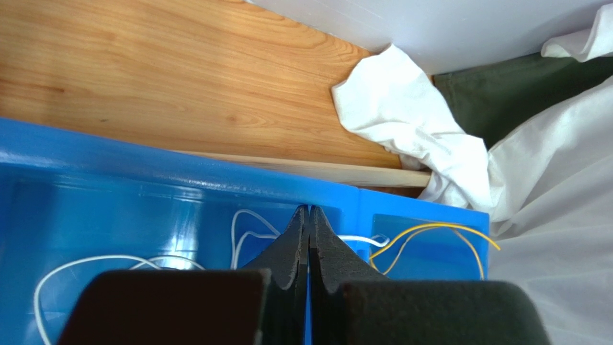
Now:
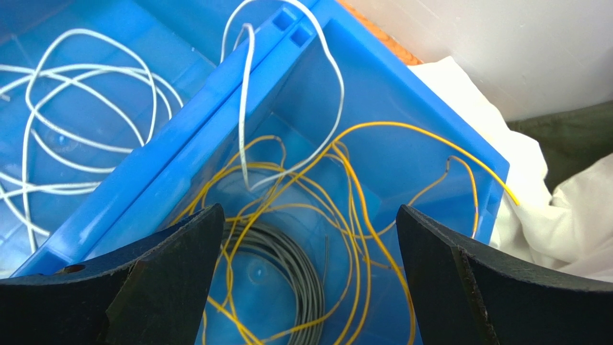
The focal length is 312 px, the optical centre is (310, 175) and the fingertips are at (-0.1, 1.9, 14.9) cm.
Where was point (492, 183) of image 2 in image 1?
[482, 241]
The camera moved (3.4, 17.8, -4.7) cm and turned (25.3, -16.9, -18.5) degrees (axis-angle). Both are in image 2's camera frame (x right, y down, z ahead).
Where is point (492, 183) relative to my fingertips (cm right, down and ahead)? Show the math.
In image 1: (482, 241)
Lens distortion: small
Without the rotation = (482, 241) rotated by (-25.3, 16.9, 18.5) degrees = (640, 580)
Shift in y = 580 − 183 = 397 px
Pixels from centre = 580 − 175 = 405 px
Depth = (focal length × move down − pixels from centre × move ahead) / shift = (312 × 17.8 − 405 × (-4.7)) / 397 = (5553.6 − (-1903.5)) / 397 = 7457.1 / 397 = 18.8 cm
Right of the camera = (x − centre x) × depth / focal length = (492 − 310) × 18.8 / 312 = 11.0 cm
Down from the camera = (y − centre y) × depth / focal length = (183 − 175) × 18.8 / 312 = 0.5 cm
Offset = (right, down, depth) − fingertips = (11.0, 0.5, 18.8) − (-0.1, 1.9, 14.9) = (11.1, -1.4, 3.9) cm
Between the fingers? no
